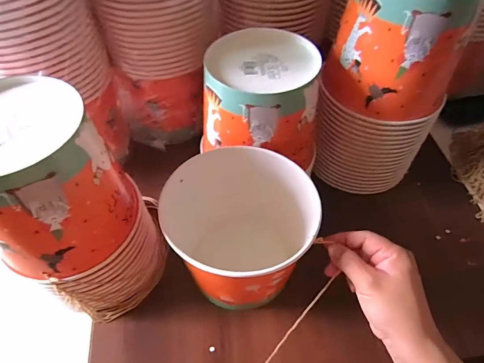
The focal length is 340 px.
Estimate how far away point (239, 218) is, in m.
0.340
